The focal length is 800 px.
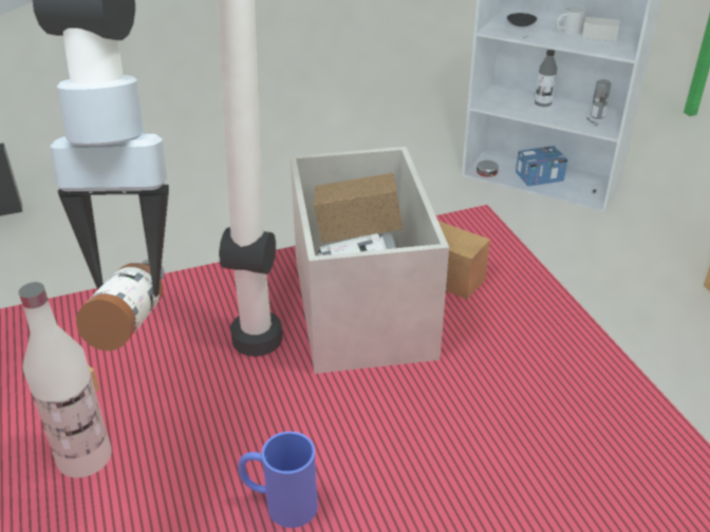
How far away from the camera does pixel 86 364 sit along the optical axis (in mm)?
1021

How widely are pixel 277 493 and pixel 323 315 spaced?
0.946 feet

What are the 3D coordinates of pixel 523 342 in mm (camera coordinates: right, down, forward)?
(273, 124, 1308)

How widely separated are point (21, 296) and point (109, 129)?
0.301 m

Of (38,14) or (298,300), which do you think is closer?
(38,14)

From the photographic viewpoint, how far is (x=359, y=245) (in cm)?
122.7

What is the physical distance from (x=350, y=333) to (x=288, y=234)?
5.579ft

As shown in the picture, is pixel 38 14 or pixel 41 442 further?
pixel 41 442

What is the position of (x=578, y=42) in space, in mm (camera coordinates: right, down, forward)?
(762, -763, 2764)

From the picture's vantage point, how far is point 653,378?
2.304 meters

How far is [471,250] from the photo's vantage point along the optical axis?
135.8 cm

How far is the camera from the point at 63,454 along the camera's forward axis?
3.488 ft

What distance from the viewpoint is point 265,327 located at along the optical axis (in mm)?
1274

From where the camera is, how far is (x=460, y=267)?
53.73 inches

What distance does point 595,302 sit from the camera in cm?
257.4

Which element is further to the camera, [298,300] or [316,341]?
[298,300]

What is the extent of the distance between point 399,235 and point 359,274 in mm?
335
